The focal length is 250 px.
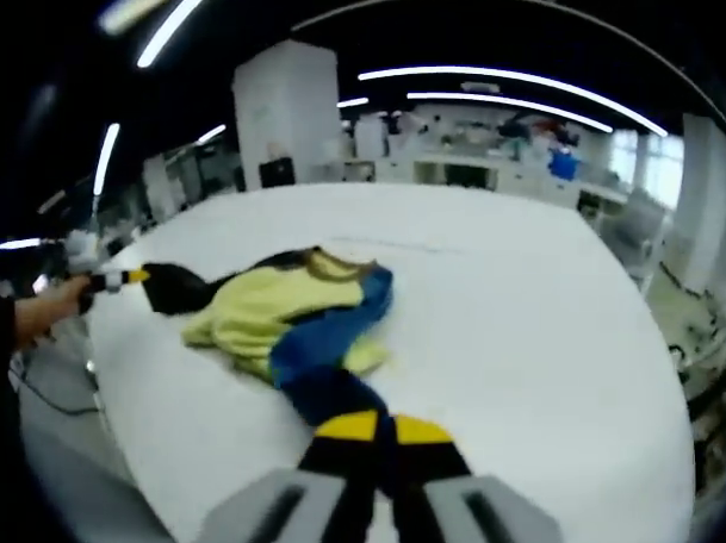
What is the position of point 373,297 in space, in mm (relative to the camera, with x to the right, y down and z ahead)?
(14, 33, 322)

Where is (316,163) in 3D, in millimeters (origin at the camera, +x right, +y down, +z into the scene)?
(-583, -1338, 2865)

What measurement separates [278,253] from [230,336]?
251mm

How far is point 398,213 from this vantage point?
25.24 inches

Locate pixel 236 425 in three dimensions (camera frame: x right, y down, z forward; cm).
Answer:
(-13.2, 15.1, 19.5)

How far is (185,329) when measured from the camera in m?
0.302

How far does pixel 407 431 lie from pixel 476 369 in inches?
6.89

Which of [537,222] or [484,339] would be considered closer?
[484,339]

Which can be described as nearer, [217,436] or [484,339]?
[217,436]

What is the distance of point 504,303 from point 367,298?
189 millimetres

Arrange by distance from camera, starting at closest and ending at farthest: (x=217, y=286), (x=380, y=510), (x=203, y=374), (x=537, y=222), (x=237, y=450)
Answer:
(x=380, y=510), (x=237, y=450), (x=203, y=374), (x=217, y=286), (x=537, y=222)

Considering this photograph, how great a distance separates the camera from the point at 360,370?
0.230 metres

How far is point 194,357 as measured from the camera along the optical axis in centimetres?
28.1

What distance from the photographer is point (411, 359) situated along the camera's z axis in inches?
9.86

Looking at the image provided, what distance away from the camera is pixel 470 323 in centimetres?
28.1

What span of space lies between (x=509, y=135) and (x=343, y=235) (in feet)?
18.413

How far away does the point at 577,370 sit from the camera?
186 mm

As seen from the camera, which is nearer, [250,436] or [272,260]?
[250,436]

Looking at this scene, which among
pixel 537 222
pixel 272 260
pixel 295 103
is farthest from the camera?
pixel 295 103

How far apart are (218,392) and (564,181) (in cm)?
251.7

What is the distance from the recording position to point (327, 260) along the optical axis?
0.441 meters

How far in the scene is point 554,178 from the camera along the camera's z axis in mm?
1602

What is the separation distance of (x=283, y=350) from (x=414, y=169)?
2.326m
